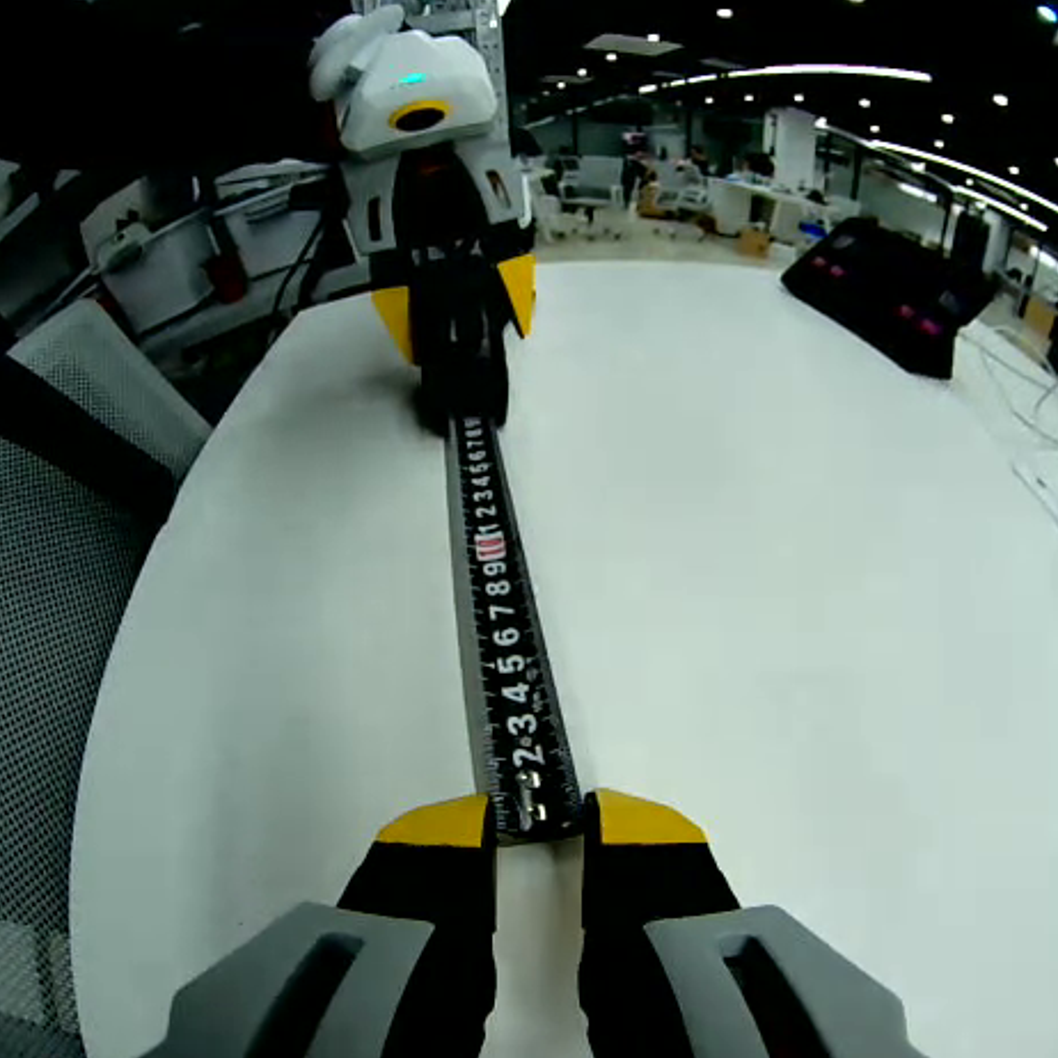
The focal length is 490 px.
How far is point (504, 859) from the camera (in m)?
0.113
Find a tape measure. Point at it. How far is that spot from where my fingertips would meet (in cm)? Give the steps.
Where the fingertips would meet: pixel (556, 779), depth ≈ 12.5 cm
Tape measure: pixel (518, 729), depth ≈ 13.0 cm
Forward = object depth - fingertip depth = 13.0 - 12.5 = 0.5 cm
Right of the fingertips ≈ -1.0 cm
Down from the fingertips ≈ -1.3 cm
Distance = sqrt(forward^2 + right^2 + down^2) = sqrt(0.5^2 + (-1.0)^2 + (-1.3)^2) = 1.7 cm
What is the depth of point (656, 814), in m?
0.087
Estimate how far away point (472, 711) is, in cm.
14.3
